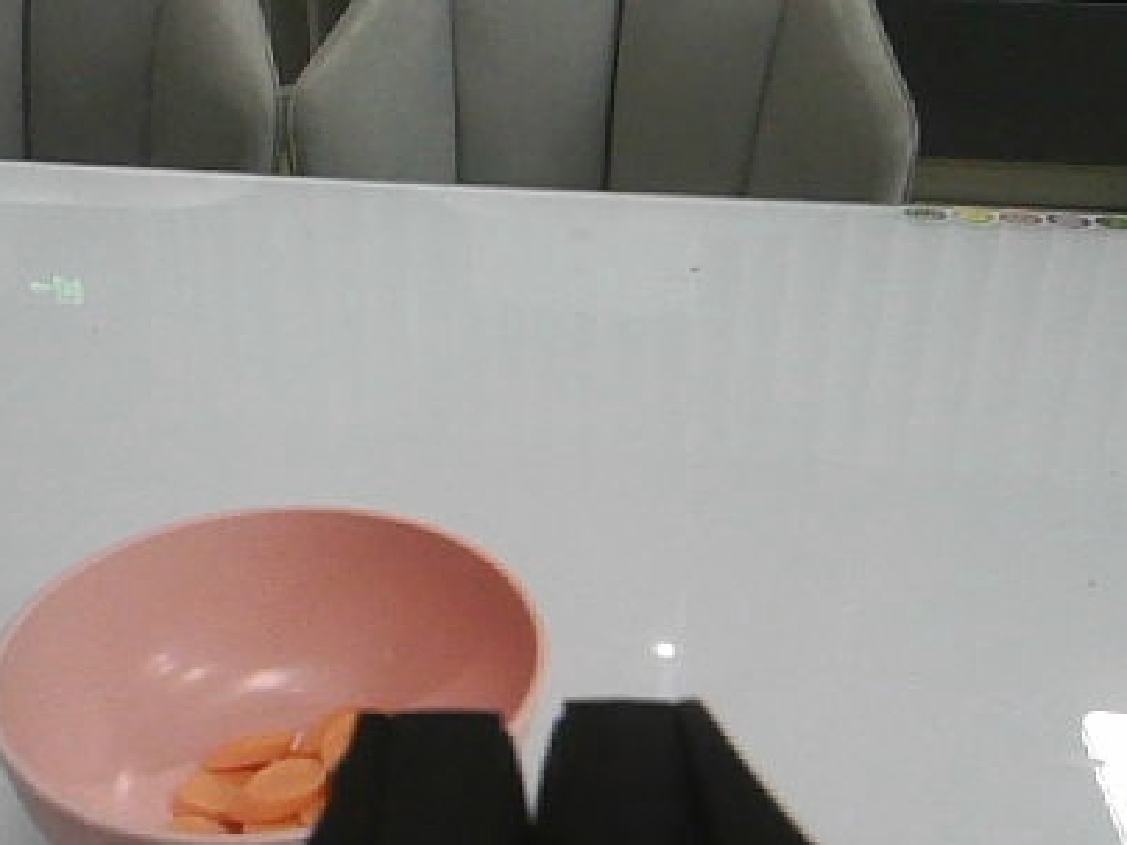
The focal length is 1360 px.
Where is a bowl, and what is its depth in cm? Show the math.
Location: (218, 628)
Opposite edges: (45, 833), (447, 536)
Apparent size = sqrt((447 - 45)^2 + (833 - 536)^2) = 500 px
True size ≈ 13.2 cm
Distance from the camera = focal length * true size / apparent size = 1360 * 13.2 / 500 = 35.9 cm
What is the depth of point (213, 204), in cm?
81.0
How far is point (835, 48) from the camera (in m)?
0.96
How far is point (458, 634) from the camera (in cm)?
38.1
